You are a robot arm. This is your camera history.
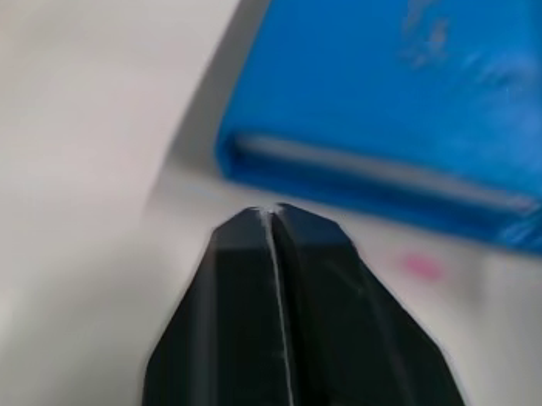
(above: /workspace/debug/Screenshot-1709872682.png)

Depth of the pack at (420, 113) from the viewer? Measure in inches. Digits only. 5.9
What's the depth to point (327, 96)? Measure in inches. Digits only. 5.9
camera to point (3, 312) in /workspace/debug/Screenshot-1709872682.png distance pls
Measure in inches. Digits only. 5.0
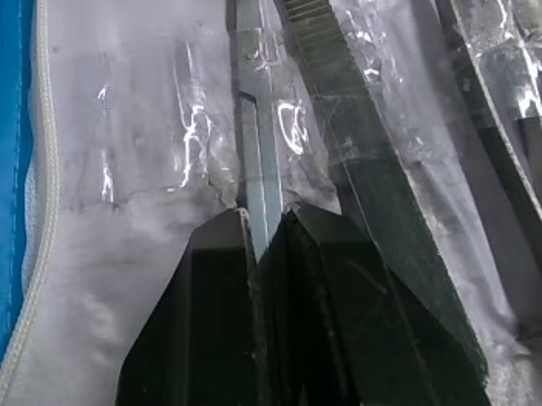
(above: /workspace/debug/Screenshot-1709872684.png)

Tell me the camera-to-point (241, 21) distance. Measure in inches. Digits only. 5.1
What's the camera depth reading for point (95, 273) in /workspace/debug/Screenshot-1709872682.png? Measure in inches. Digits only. 5.4
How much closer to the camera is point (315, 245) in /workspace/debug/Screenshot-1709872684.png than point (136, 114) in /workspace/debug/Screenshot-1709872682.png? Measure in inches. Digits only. 3.4
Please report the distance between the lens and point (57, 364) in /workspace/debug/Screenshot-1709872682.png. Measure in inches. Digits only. 4.8
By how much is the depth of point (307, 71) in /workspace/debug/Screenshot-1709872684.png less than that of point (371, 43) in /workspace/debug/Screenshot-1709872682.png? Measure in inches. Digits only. 1.7
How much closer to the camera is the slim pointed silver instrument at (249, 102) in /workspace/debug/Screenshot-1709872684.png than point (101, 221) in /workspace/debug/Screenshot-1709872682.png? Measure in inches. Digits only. 1.1
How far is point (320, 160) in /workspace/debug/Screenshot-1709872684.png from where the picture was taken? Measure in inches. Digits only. 4.5
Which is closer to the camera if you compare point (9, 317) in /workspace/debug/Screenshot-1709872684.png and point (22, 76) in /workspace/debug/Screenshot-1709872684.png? point (9, 317) in /workspace/debug/Screenshot-1709872684.png
